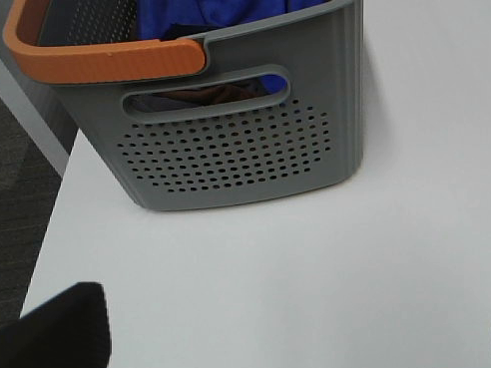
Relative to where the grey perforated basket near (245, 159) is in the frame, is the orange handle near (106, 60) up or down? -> up
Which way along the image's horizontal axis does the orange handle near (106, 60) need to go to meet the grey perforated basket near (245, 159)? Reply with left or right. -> right
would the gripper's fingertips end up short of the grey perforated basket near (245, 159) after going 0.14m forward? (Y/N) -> Y
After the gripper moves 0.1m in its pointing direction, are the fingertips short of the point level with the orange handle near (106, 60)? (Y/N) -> Y
